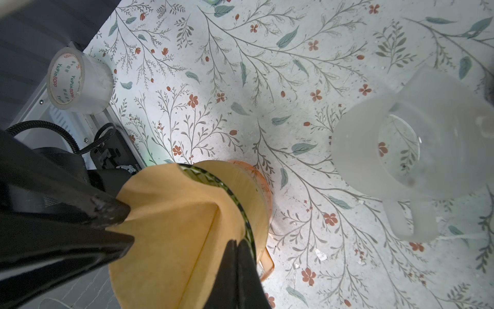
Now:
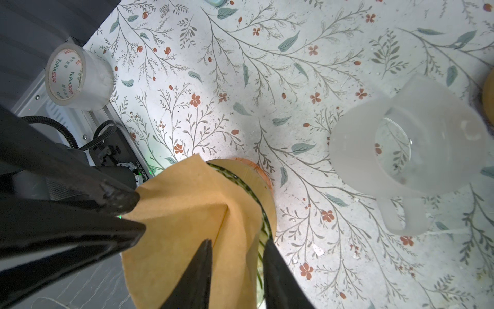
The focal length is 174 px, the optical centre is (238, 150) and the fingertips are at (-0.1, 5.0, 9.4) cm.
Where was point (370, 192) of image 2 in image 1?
[375, 194]
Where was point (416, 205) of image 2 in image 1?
[424, 210]
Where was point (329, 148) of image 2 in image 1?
[331, 147]
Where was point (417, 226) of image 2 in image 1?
[427, 232]
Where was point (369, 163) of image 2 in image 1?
[373, 165]
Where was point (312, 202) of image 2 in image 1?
[314, 204]
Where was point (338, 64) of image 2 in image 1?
[340, 59]
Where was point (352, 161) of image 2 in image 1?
[354, 162]
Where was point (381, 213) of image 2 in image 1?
[387, 216]
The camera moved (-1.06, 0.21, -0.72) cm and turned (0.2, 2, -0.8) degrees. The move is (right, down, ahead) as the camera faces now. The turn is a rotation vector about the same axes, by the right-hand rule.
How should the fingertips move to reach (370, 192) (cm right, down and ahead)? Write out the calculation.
Same point in image 1: (375, 194)
Lens distortion: small
Corrected for the turn = (375, 194) rotated by (-0.2, -2, 0.8) degrees = (365, 195)
Shift in x = 365 − 370 = -5 px, too small to triangulate
Depth by eye ≈ 18.8 cm
Right of the camera ≈ 14.4 cm
Down from the camera ≈ 4.2 cm
From the fingertips = (right, down, depth) − fingertips = (14.4, 4.2, 18.8) − (-0.1, 5.0, 9.4) = (14.5, -0.8, 9.4) cm
Would the fingertips close on that exact spot? no
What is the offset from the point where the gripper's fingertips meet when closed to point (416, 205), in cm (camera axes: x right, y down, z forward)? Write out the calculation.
Same point in image 1: (424, 210)
Lens distortion: small
Corrected for the turn = (424, 210) rotated by (-0.2, -2, 0.8) degrees = (411, 211)
Shift in y = 211 − 205 = 6 px, too small to triangulate
Depth by eye ≈ 15.0 cm
Right of the camera ≈ 15.4 cm
Down from the camera ≈ 4.5 cm
From the fingertips = (right, down, depth) − fingertips = (15.4, 4.5, 15.0) − (-0.1, 5.0, 9.4) = (15.5, -0.5, 5.6) cm
Would the fingertips close on that exact spot? no
